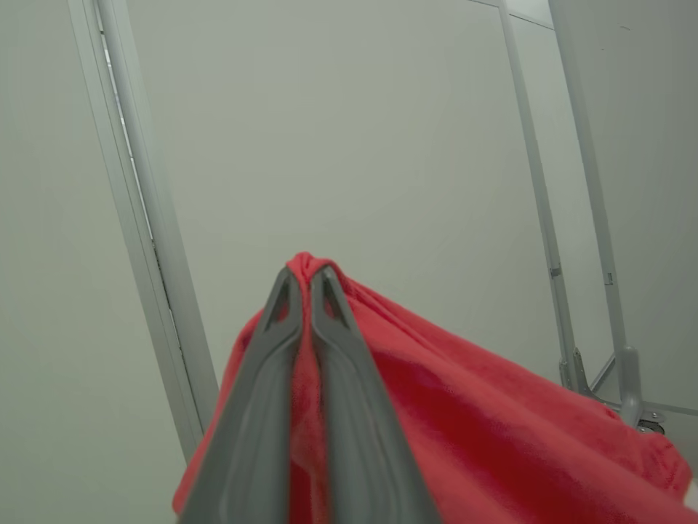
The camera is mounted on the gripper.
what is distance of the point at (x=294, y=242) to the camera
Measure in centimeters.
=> 57.4
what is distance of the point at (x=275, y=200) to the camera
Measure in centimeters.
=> 55.8
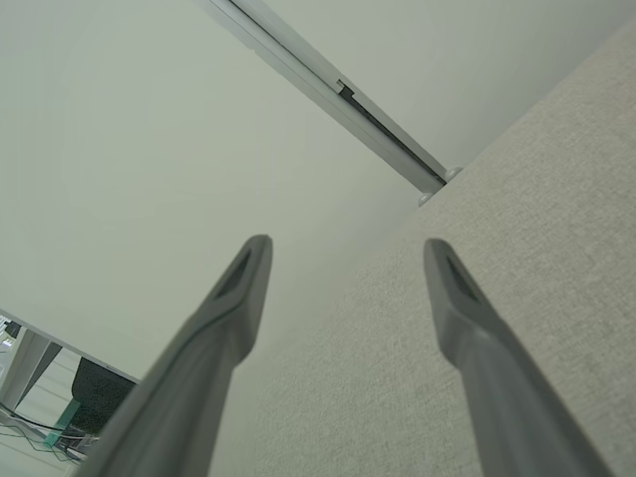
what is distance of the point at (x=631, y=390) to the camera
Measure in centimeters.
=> 15.1
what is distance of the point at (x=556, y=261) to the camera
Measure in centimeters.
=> 21.8
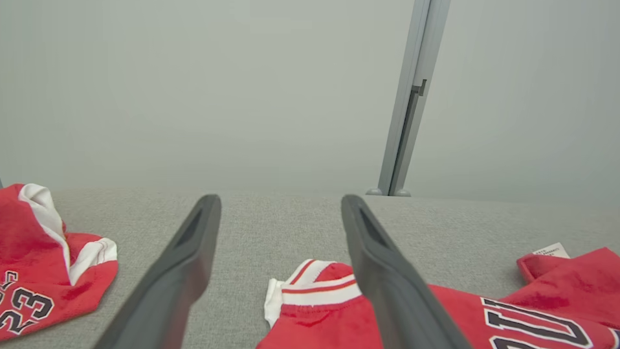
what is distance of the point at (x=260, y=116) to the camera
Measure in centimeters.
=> 69.4
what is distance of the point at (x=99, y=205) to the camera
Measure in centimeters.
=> 39.2
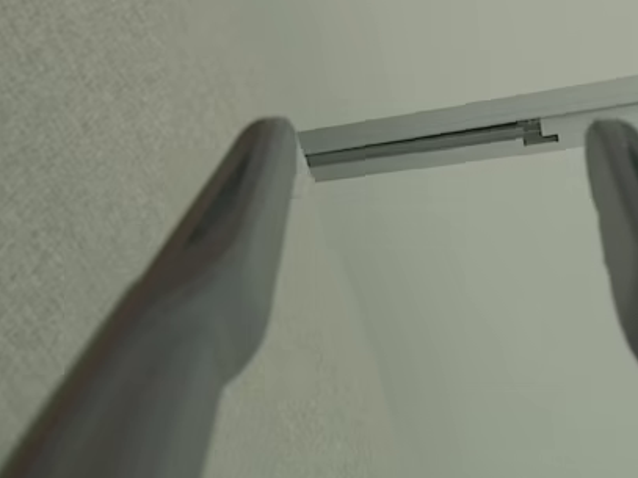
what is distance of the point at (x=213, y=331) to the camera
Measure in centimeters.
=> 8.3
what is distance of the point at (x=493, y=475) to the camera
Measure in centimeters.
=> 103.2
